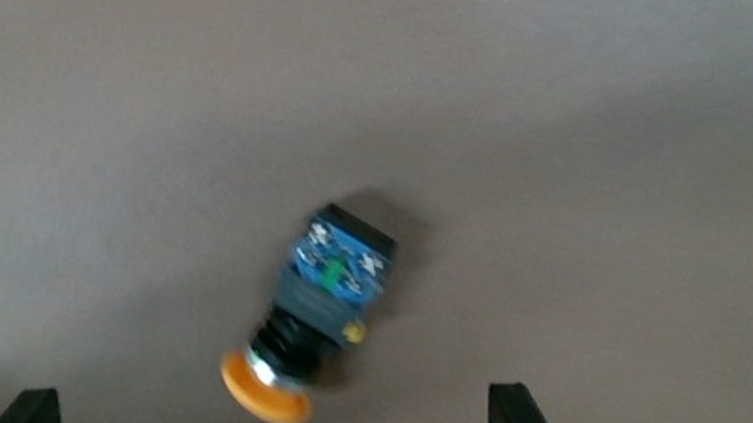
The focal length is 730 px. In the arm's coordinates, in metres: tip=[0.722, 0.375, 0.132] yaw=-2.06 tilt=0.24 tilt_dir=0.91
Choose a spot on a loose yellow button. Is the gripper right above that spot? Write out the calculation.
Loose yellow button: at (310, 318)
Spot straight below the gripper: (361, 273)
Error right in the image ≈ -0.020 m
Error up in the image ≈ -0.018 m
Image right, in the arm's axes = (cos(yaw), sin(yaw)) = (cos(-2.06), sin(-2.06)) = (-0.470, -0.883)
Image up, in the arm's axes = (-sin(yaw), cos(yaw)) = (0.883, -0.470)
Move = error right × image right + error up × image up = -0.020 × (-0.470, -0.883) + (-0.018) × (0.883, -0.470) = (-0.006, 0.026) m
Goal = tip + move = (0.722, 0.375) + (-0.006, 0.026) = (0.716, 0.401) m
Length of the move = √((-0.006)² + 0.026²) = 0.027 m
Lined up (within 0.02 m)? 0.027 ≥ 0.02, so no
